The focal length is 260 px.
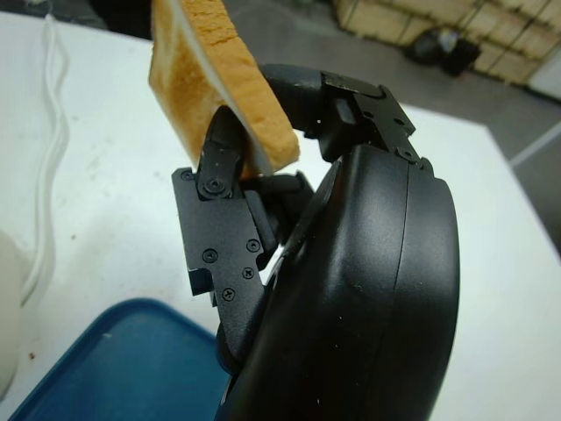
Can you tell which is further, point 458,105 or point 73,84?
point 458,105

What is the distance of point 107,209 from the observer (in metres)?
0.245

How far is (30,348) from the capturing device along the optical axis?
0.578 feet

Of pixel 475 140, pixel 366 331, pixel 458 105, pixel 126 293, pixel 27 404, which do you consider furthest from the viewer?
pixel 458 105

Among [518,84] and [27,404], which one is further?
[518,84]

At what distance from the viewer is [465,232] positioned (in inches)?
13.82

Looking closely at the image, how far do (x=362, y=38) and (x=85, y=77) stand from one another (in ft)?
8.426

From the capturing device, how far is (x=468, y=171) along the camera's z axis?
43.0 cm

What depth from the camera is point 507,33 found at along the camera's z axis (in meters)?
2.290

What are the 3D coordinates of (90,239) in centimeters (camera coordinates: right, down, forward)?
(-15.7, 2.7, 22.7)

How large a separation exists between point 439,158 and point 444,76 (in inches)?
99.27

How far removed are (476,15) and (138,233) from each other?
312.8 centimetres

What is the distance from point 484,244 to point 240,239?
0.400m

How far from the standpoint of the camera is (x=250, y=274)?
71 millimetres

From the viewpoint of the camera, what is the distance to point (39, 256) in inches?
8.14

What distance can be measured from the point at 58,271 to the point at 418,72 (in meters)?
2.731

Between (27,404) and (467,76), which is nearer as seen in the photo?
(27,404)

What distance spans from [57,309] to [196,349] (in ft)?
0.352

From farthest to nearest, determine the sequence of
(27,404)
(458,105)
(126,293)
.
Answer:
(458,105)
(126,293)
(27,404)

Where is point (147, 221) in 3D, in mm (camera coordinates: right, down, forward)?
(-118, 13, 248)

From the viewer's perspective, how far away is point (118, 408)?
17.0 centimetres

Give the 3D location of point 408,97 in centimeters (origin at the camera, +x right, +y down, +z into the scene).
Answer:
(99.4, -80.6, 194.3)

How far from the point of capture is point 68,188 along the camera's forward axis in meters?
0.247
